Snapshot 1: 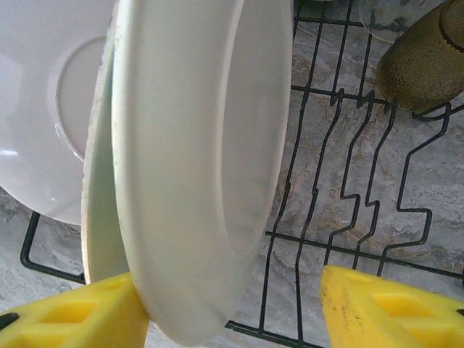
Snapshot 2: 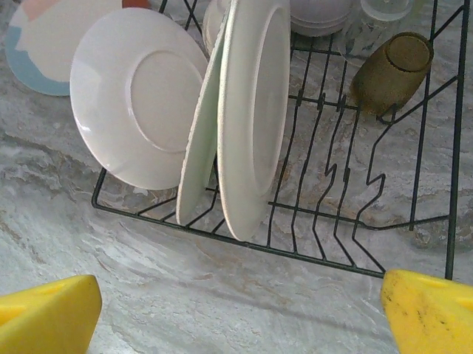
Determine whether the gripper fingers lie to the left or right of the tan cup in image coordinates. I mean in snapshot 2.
left
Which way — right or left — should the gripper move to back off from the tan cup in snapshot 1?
left
